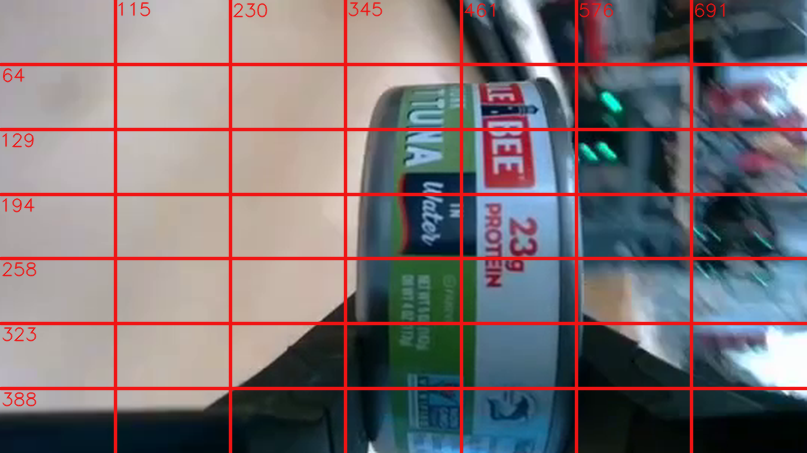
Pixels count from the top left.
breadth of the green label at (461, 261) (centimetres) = 1.3
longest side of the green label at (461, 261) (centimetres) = 6.3
